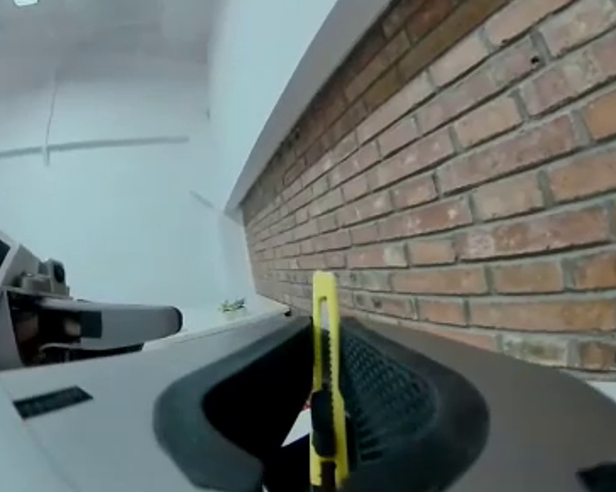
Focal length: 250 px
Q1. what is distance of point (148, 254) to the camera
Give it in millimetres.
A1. 1767 mm

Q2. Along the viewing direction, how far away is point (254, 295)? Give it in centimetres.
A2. 194.5 cm

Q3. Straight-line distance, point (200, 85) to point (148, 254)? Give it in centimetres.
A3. 158.9 cm

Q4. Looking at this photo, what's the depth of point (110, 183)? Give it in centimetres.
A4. 168.3 cm

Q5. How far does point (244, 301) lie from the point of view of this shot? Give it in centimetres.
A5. 123.5 cm

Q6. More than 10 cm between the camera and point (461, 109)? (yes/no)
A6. yes

